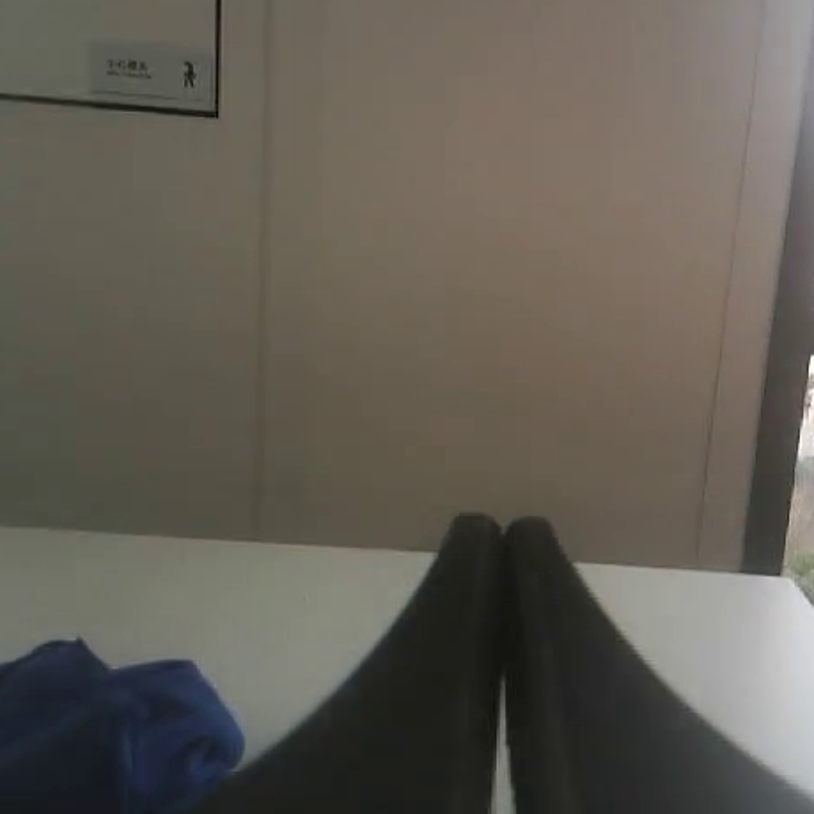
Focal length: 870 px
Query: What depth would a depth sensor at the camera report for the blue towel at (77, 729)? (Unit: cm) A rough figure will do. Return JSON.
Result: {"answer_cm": 39}
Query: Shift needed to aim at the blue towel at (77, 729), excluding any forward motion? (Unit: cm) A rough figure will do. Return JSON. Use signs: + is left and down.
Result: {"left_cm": 18, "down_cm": 22}
